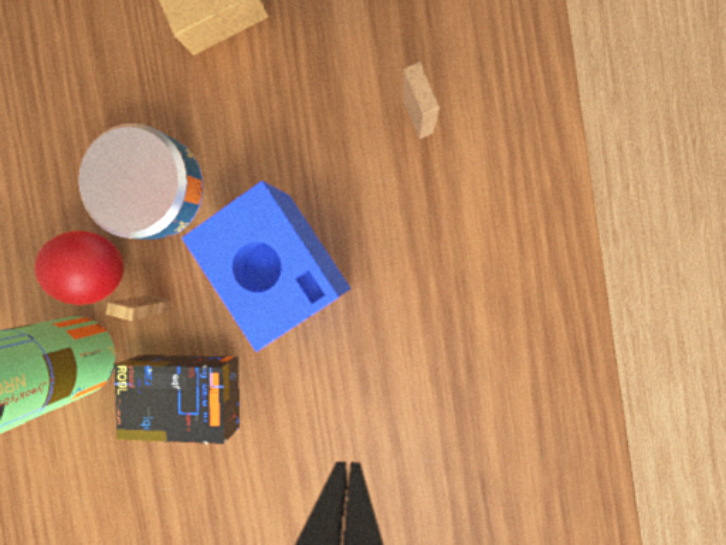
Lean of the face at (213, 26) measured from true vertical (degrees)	0
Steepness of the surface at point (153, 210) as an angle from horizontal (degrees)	0
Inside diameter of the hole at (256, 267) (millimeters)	33
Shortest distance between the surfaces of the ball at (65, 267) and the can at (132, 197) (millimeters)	8
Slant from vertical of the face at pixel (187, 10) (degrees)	90
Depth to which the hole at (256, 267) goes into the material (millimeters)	23
